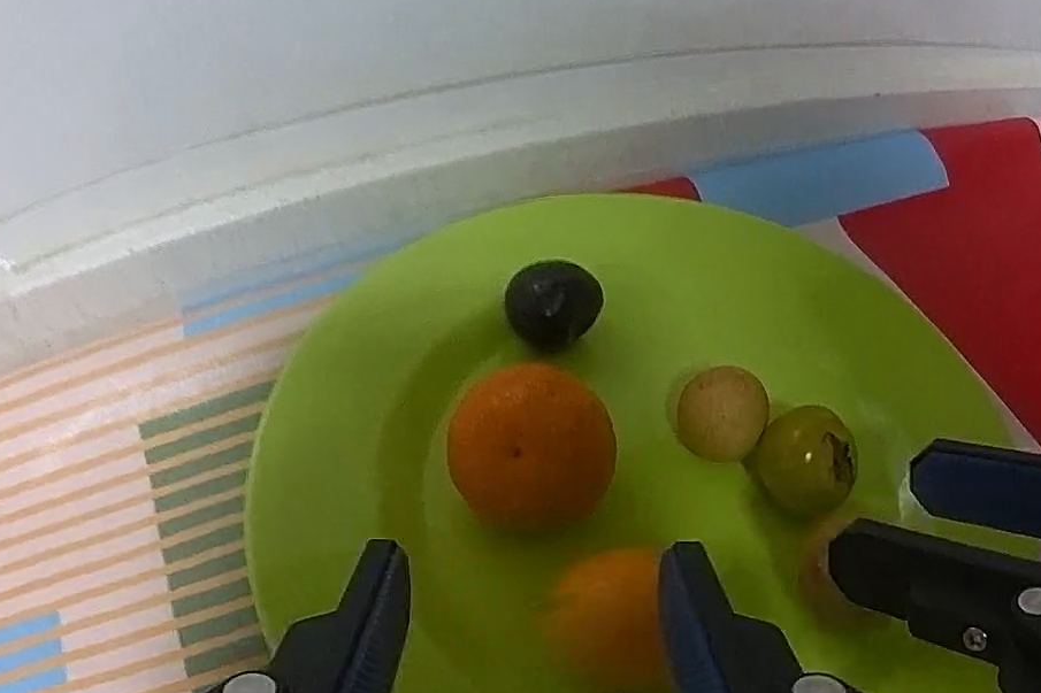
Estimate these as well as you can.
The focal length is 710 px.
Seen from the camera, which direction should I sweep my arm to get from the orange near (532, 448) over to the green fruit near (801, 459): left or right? right
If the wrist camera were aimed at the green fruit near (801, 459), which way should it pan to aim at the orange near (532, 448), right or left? left
